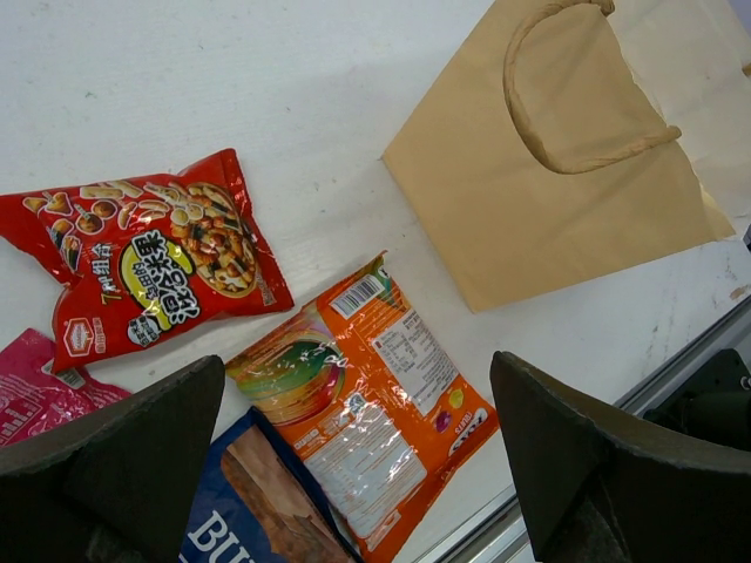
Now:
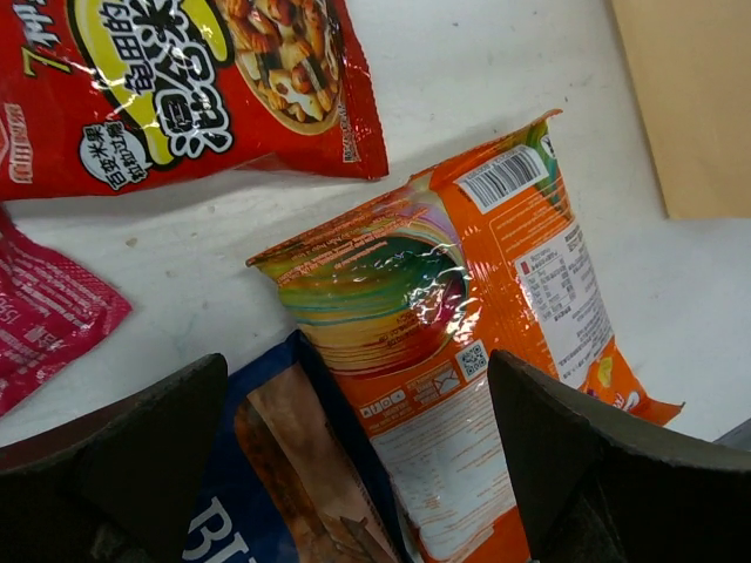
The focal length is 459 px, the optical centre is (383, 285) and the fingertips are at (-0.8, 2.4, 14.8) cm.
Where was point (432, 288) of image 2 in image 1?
[323, 366]
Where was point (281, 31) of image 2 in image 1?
[218, 250]
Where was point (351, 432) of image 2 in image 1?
[292, 461]
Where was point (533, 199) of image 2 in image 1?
[377, 305]
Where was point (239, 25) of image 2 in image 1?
[196, 253]
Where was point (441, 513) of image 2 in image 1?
[356, 503]
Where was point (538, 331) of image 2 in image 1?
[394, 380]
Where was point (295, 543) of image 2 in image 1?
[266, 534]
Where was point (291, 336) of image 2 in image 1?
[249, 410]
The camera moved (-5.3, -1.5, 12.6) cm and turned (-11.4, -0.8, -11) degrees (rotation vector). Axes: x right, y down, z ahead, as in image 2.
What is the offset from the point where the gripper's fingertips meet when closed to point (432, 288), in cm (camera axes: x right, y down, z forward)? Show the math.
Match in image 1: (323, 366)
Lens distortion: small
With the camera's turn undone = (323, 366) rotated by (11.4, 0.8, 11) degrees = (325, 262)
Parallax in x = 325 - 432 = -107 px
Pixels from centre = 325 - 383 = -58 px
Depth = (focal length · move right - pixels from centre · move ahead) / parallax = (459 · (-5.3) - (-58) · 12.6) / (-107) = (-2432.7 - (-730.8)) / (-107) = -1701.9 / (-107) = 15.9 cm
Right of the camera = (x - centre x) · depth / focal length = (432 - 383) · 15.9 / 459 = 1.7 cm
Down from the camera = (y - centre y) · depth / focal length = (288 - 285) · 15.9 / 459 = 0.1 cm
From the fingertips = (right, down, depth) - fingertips = (1.7, 0.1, 15.9) - (-0.8, 2.4, 14.8) = (2.5, -2.3, 1.1) cm
Between the fingers? no
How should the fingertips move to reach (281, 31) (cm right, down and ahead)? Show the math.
Match in image 1: (218, 250)
Lens distortion: small
With the camera's turn undone = (218, 250) rotated by (11.4, 0.8, 11) degrees = (237, 124)
Parallax in y = 124 - 31 = 93 px
Pixels from centre = 124 - 285 = -161 px
Depth = (focal length · move down - pixels from centre · move ahead) / parallax = (459 · (-1.5) - (-161) · 12.6) / 93 = (-688.5 - (-2028.6)) / 93 = 1340.1 / 93 = 14.4 cm
Right of the camera = (x - centre x) · depth / focal length = (281 - 383) · 14.4 / 459 = -3.2 cm
Down from the camera = (y - centre y) · depth / focal length = (31 - 285) · 14.4 / 459 = -8.0 cm
From the fingertips = (right, down, depth) - fingertips = (-3.2, -8.0, 14.4) - (-0.8, 2.4, 14.8) = (-2.4, -10.4, -0.4) cm
Between the fingers? no
